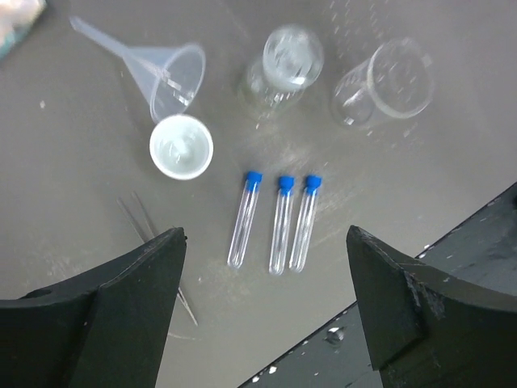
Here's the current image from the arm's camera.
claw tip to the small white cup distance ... 120 mm.
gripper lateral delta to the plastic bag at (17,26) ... 174 mm left.
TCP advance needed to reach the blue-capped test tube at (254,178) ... 105 mm.
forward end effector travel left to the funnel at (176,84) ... 147 mm.
